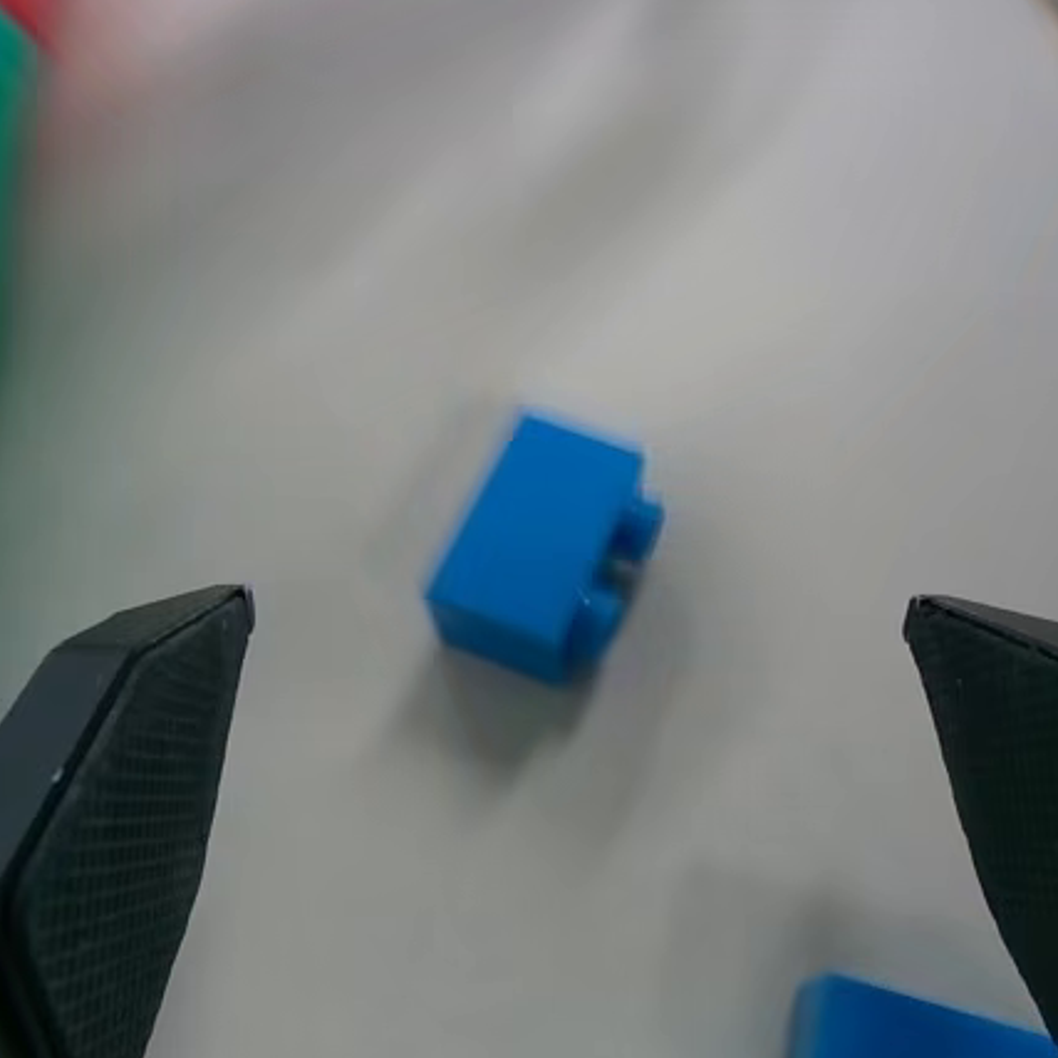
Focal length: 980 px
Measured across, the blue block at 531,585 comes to 0.027m.
